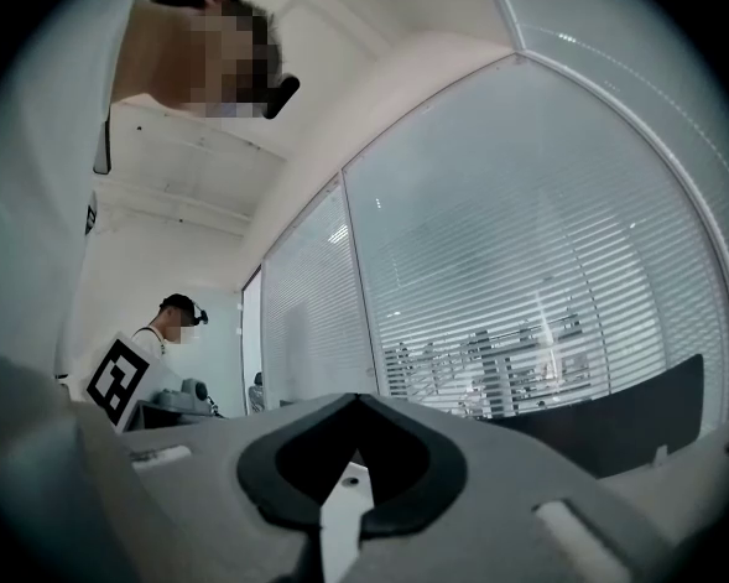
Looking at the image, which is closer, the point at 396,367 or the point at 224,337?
the point at 396,367

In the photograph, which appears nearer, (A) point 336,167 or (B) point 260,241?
(A) point 336,167

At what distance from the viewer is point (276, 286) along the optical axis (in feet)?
4.364

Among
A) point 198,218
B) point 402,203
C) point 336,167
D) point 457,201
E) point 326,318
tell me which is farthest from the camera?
point 198,218

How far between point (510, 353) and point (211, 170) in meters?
3.035

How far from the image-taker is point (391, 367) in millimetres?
619

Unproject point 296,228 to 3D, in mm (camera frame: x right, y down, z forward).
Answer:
(-492, -462, 1280)

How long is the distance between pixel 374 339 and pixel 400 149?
861 mm

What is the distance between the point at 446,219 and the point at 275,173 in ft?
7.456

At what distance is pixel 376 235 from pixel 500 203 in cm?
46.6

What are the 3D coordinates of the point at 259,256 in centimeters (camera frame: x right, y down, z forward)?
(-105.4, -35.5, 171.5)

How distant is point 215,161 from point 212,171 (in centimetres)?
14.1

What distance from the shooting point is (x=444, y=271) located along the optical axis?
0.554m

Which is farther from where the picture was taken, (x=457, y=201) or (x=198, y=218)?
(x=198, y=218)

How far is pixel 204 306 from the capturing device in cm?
179.7

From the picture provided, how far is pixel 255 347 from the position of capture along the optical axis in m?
1.660

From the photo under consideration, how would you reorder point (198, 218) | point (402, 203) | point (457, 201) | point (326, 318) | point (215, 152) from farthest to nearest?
point (198, 218)
point (215, 152)
point (326, 318)
point (402, 203)
point (457, 201)

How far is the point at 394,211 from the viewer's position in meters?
0.724

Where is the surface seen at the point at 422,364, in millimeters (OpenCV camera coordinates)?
(184, 229, 551)

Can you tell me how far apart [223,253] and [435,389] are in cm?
281.4

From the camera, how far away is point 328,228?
1.008 metres

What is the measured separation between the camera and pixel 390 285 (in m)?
0.682

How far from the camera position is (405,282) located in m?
0.644
